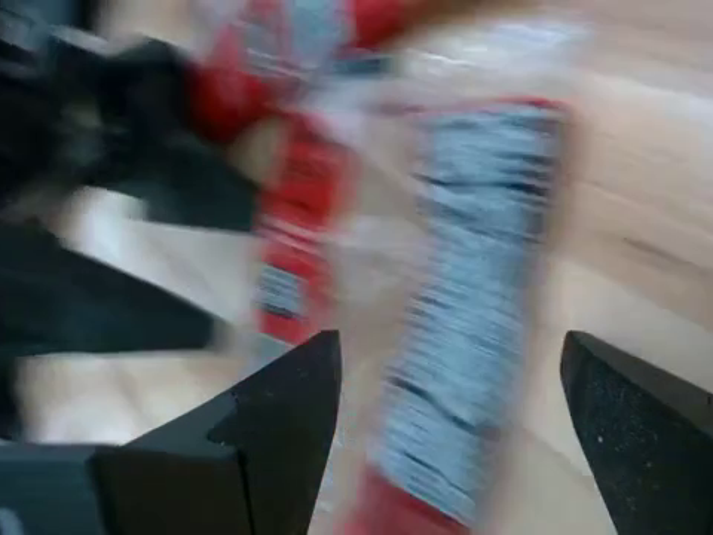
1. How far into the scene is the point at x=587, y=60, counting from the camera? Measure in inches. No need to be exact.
4
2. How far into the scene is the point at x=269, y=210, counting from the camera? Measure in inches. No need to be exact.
8
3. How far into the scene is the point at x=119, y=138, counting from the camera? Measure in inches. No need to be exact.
8
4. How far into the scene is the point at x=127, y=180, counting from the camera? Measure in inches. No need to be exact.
9
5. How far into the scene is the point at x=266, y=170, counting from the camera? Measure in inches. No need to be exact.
8
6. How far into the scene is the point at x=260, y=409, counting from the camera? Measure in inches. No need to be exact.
3
